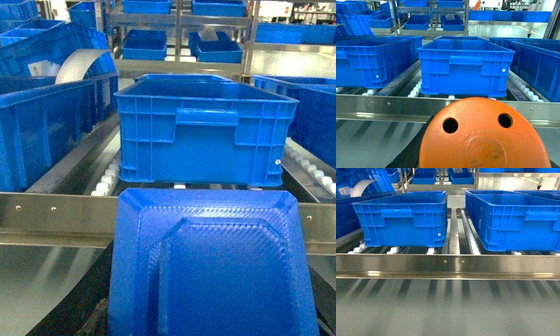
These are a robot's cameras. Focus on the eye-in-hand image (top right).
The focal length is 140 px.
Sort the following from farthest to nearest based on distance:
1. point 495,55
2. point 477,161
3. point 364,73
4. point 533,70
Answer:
point 533,70, point 364,73, point 495,55, point 477,161

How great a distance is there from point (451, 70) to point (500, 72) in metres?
0.16

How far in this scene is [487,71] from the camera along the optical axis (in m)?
0.46

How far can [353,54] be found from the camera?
47.3cm

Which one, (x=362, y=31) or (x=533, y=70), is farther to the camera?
(x=362, y=31)

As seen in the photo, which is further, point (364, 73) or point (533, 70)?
point (533, 70)

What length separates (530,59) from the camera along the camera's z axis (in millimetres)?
608

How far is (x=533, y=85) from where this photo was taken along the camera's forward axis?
58.5 cm

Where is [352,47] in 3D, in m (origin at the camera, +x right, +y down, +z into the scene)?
(-0.326, -0.133, 0.462)

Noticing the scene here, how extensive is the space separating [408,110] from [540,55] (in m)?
0.51

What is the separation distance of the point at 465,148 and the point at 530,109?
461mm

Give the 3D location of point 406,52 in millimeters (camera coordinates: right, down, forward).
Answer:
(-258, -200, 818)

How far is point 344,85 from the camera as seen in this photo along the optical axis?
532mm

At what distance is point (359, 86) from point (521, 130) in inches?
23.63

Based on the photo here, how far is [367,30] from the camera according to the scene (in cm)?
120.6

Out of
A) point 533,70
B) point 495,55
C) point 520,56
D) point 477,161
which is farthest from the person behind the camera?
point 520,56

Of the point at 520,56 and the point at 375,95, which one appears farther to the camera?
the point at 520,56

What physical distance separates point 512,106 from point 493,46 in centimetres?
33.5

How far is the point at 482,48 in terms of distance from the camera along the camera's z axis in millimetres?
840

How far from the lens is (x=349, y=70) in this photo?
0.50 meters

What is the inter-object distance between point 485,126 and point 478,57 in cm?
37.9

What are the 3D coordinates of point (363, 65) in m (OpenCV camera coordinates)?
(-0.306, -0.077, 0.492)

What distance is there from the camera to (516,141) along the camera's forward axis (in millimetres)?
68
